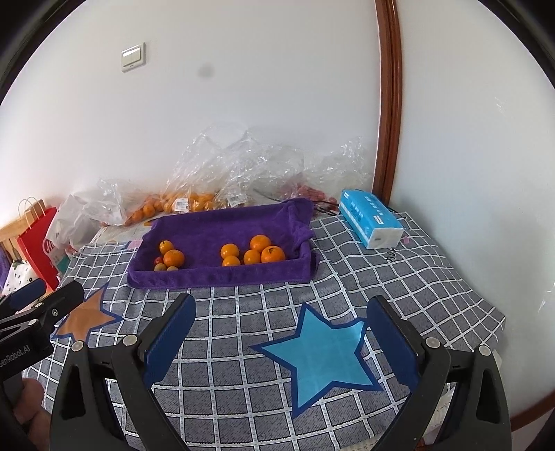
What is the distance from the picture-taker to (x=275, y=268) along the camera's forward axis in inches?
13.53

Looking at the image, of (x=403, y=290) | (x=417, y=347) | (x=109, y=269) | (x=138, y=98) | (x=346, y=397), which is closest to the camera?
(x=417, y=347)

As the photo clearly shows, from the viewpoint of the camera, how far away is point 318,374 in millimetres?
220

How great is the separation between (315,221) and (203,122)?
0.424 m

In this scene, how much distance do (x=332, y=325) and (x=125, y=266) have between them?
427 mm

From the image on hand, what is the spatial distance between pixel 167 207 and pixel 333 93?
0.597 m

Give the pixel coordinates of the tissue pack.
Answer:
(371, 222)

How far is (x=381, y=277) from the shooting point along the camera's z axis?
346 millimetres

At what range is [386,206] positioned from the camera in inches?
27.31

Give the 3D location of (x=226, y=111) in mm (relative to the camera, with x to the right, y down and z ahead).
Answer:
(-155, -354, 519)

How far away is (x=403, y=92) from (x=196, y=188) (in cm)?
69.1

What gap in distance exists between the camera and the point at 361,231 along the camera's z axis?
0.421 m

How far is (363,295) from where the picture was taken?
31.9 cm

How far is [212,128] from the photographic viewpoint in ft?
1.770

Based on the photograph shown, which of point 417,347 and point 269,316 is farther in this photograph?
point 269,316

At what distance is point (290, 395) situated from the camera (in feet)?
0.655

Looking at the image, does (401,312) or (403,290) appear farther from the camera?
(403,290)

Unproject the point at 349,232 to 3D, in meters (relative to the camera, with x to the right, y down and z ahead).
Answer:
(0.145, -0.008, 0.443)
